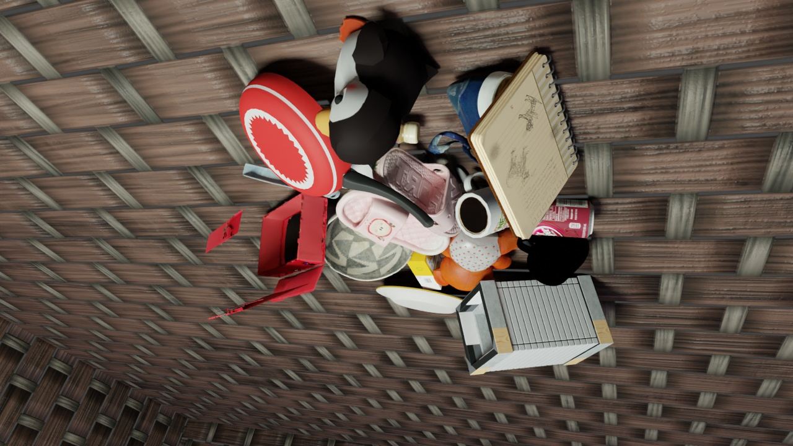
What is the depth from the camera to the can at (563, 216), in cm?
96.7
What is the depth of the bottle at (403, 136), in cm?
88.1
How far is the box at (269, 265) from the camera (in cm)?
107.3
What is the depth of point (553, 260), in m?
0.996
